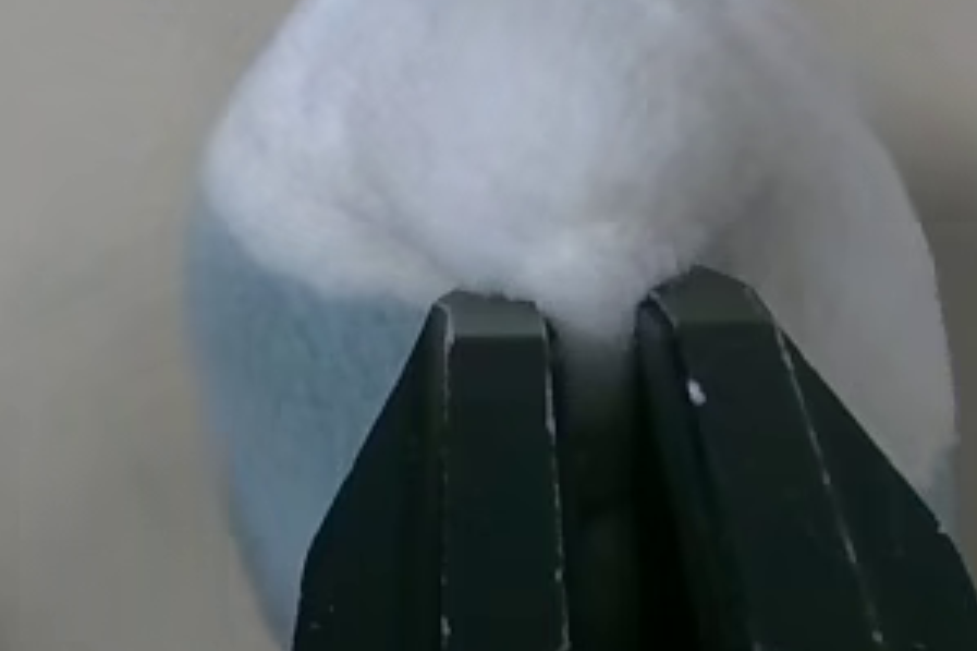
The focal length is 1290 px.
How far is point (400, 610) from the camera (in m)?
0.064
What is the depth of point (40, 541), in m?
0.193
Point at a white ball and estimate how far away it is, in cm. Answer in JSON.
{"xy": [557, 122], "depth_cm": 9.5}
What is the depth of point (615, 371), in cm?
8.8
